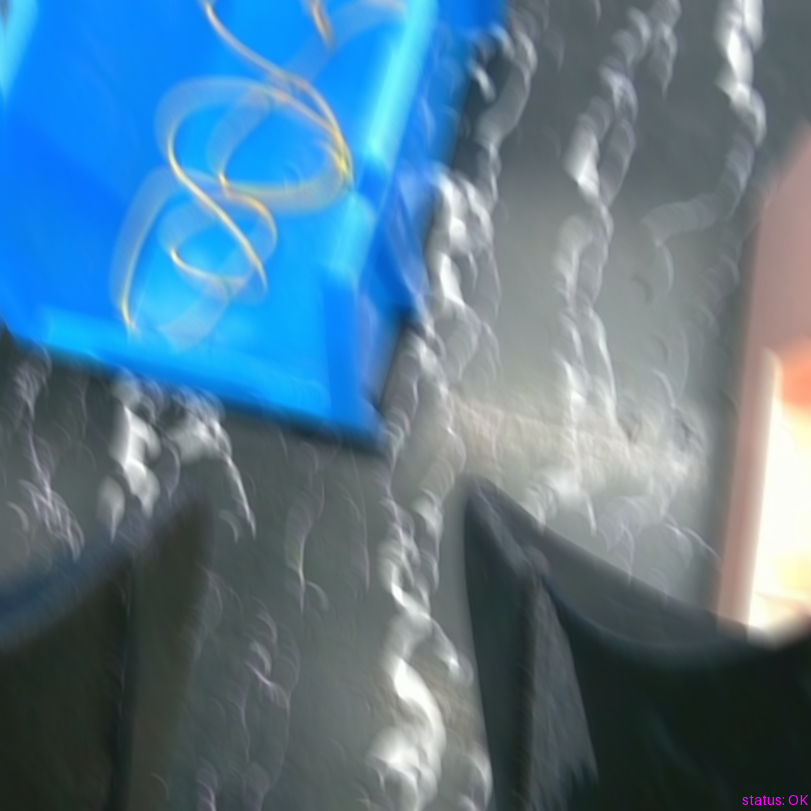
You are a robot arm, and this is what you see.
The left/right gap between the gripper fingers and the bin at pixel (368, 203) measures 1.0 centimeters right.
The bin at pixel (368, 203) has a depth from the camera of 21.4 centimeters.
